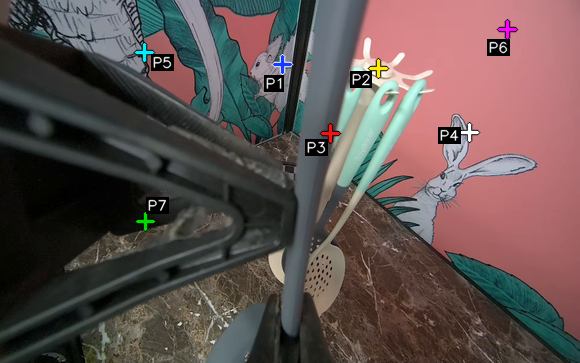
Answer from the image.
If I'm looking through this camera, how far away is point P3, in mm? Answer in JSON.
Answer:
{"result_mm": 42}
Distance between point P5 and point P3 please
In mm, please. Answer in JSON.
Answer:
{"result_mm": 511}
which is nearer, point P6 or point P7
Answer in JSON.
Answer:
{"result": "point P7"}
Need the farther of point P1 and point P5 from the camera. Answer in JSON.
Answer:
{"result": "point P1"}
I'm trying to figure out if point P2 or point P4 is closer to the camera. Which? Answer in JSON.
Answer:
{"result": "point P2"}
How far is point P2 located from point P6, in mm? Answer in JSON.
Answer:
{"result_mm": 384}
